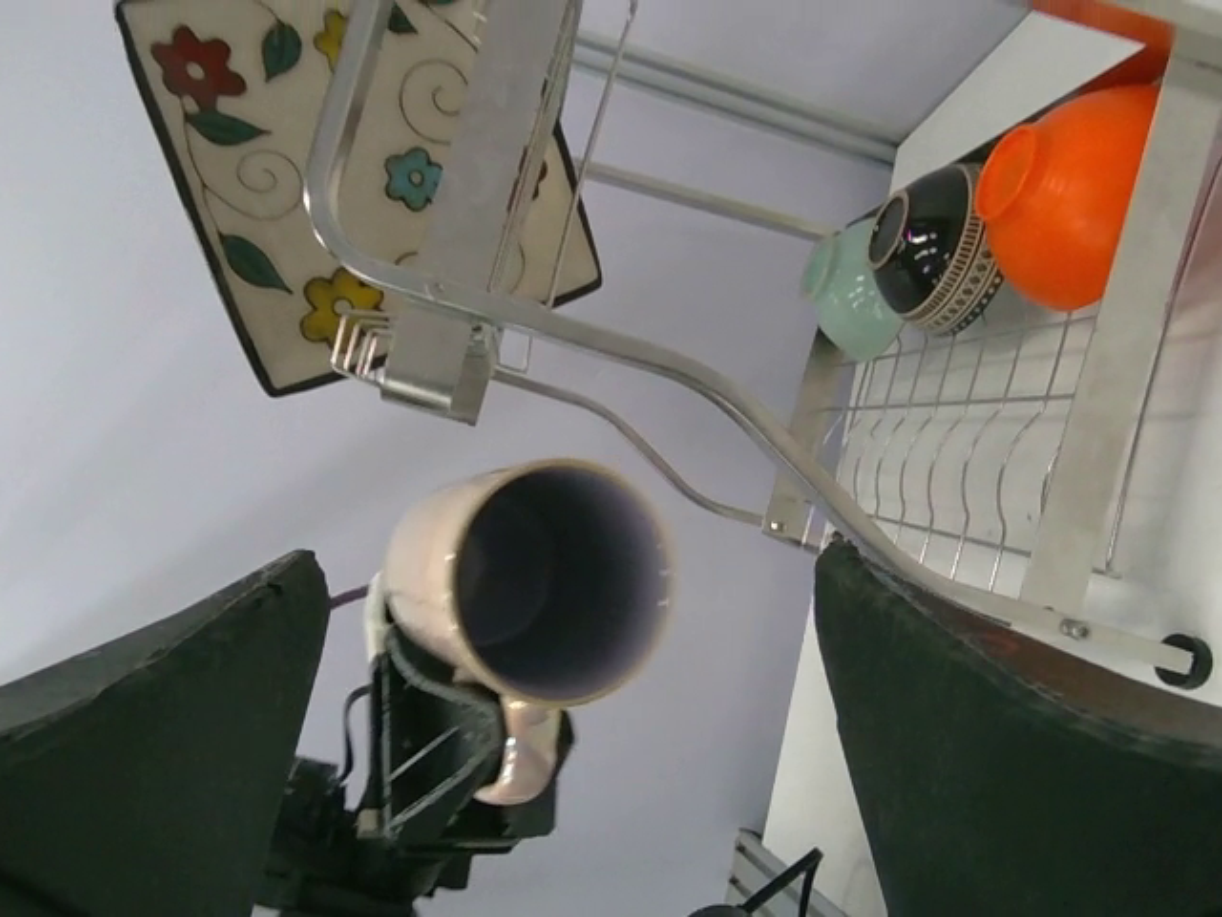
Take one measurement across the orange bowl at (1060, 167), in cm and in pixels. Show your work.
True size ~ 7.1 cm
Edges: (986, 164), (1127, 204)
Size in the image = sqrt((1127 - 986)**2 + (204 - 164)**2) = 147 px
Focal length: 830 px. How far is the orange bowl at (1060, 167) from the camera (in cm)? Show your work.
Distance from the camera = focal length * true size / size in the image = 830 * 7.1 / 147 = 40.1 cm
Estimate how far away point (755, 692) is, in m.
0.794
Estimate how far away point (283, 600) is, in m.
0.126
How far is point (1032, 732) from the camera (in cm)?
7.9
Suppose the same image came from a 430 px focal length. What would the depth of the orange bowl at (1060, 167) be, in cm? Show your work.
Distance from the camera = focal length * true size / size in the image = 430 * 7.1 / 147 = 20.8 cm
